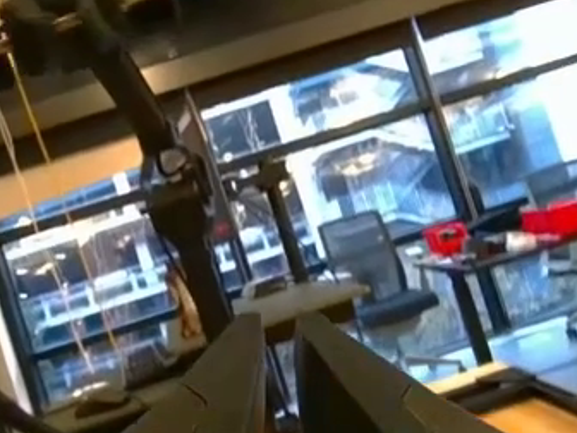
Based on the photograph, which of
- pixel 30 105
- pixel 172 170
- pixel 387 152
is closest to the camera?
pixel 172 170

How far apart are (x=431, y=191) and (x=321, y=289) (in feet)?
8.65

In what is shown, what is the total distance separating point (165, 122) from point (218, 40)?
124.90 inches

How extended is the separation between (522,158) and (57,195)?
123.53 inches

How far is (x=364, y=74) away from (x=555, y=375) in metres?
2.17

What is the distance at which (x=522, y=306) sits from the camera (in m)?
3.78

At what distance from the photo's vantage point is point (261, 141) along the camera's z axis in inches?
148.90

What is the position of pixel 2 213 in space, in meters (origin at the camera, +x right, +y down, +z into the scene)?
(-1.892, -0.020, 3.492)

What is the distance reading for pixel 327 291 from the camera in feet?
4.51

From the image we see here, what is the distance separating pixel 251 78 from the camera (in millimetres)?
3778

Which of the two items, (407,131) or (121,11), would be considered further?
(407,131)

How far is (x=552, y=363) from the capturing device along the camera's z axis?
3.25m

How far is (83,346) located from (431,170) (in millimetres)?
2612

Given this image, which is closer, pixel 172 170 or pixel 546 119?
pixel 172 170

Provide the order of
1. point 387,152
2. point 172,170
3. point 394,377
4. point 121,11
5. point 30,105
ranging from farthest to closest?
1. point 387,152
2. point 30,105
3. point 172,170
4. point 121,11
5. point 394,377

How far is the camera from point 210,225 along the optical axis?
713 millimetres

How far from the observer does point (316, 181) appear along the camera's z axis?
381.4cm

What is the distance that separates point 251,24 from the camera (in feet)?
12.12

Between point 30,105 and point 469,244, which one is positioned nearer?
point 469,244

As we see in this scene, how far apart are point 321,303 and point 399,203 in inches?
106.60

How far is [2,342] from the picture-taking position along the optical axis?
329.5 centimetres

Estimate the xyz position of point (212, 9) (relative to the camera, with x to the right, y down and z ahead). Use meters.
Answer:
(-0.512, -1.362, 3.675)

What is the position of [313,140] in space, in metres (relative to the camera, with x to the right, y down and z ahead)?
(0.156, -0.513, 3.817)
